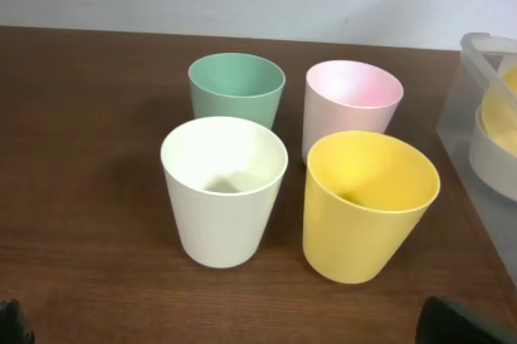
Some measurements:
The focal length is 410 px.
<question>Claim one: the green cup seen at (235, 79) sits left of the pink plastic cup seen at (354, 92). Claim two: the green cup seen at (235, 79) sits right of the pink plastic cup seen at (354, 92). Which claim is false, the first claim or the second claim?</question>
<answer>The second claim.</answer>
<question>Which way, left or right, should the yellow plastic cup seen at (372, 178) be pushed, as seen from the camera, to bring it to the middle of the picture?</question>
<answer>Left.</answer>
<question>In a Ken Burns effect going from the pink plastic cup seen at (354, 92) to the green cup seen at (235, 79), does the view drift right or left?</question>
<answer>Left.</answer>
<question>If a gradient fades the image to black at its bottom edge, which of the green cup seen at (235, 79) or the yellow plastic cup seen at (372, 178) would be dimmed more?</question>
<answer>The yellow plastic cup.</answer>
